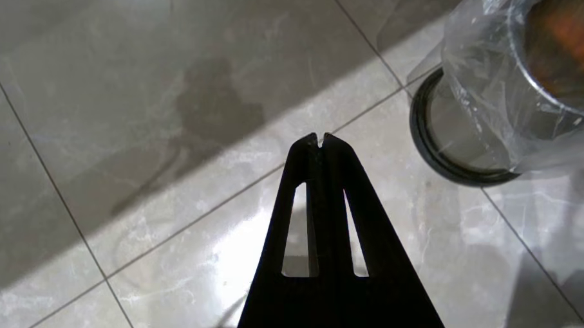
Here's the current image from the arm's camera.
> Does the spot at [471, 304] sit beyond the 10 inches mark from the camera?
Yes.
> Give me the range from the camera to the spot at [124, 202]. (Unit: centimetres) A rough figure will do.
About 70 centimetres.
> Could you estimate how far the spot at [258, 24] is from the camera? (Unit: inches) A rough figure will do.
About 32 inches.
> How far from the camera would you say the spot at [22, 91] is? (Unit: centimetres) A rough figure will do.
About 75 centimetres.
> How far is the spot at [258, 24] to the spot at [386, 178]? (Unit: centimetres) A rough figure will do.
About 38 centimetres.
